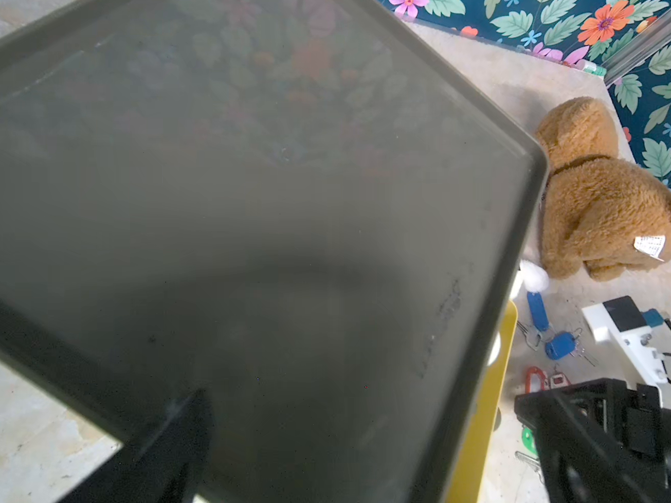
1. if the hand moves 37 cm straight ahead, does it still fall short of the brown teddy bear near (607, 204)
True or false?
false
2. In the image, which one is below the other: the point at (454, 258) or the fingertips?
the fingertips
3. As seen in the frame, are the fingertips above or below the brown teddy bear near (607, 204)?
below
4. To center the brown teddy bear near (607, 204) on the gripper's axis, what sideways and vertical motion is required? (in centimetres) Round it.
right: 26, down: 8
